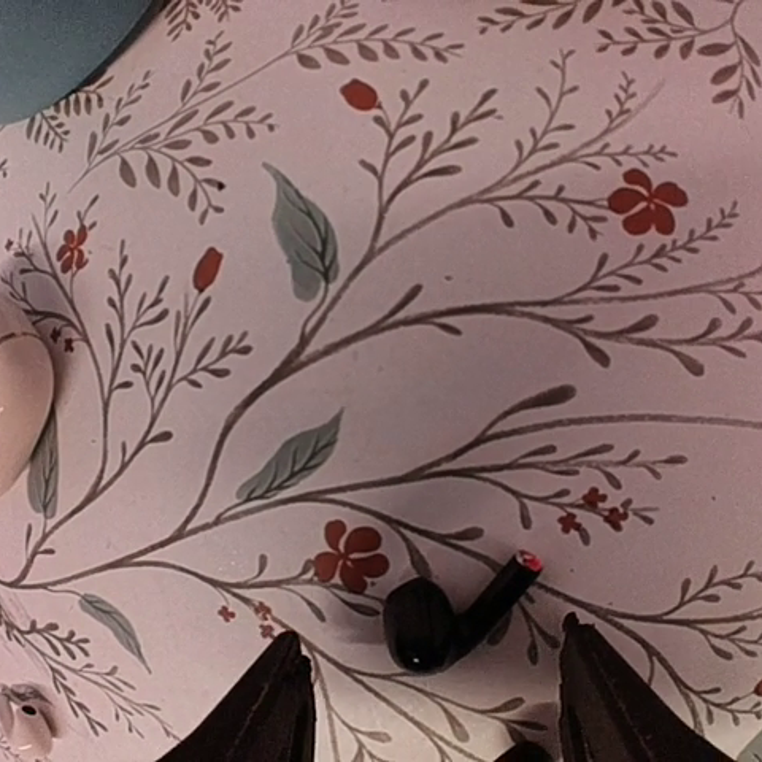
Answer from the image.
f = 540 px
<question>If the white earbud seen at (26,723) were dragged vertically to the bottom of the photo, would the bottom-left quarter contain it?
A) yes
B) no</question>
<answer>A) yes</answer>
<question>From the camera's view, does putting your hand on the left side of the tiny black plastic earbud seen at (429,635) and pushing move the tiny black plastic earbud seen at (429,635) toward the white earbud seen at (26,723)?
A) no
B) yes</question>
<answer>A) no</answer>
